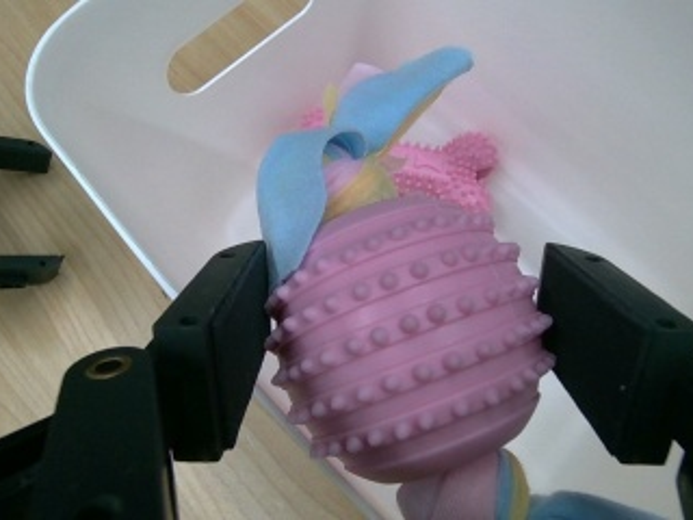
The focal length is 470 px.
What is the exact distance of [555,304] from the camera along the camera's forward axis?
0.308 feet

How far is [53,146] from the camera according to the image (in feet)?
0.46

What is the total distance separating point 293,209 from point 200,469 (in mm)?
200

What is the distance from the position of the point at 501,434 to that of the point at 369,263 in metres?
0.04

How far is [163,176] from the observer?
0.22 meters

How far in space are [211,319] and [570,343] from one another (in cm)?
6.6

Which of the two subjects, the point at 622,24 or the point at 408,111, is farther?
the point at 622,24

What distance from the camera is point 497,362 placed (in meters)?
0.08

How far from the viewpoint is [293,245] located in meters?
0.10

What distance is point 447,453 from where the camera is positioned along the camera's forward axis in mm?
79

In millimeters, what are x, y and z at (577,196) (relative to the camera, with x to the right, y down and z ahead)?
(126, -35, 251)

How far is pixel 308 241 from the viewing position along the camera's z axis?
3.77 inches

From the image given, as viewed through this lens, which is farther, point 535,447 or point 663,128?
point 535,447

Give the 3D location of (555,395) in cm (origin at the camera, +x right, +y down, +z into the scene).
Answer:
(11.0, 7.1, 24.3)

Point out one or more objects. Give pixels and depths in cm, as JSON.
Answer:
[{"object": "pink knobbly rubber ball", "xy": [410, 336], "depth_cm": 8.1}, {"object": "spiky pink toy", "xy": [447, 170], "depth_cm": 25.8}]

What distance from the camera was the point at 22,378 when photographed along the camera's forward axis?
0.27 m

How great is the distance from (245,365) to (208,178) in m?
0.18

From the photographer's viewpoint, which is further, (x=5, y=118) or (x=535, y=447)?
(x=5, y=118)
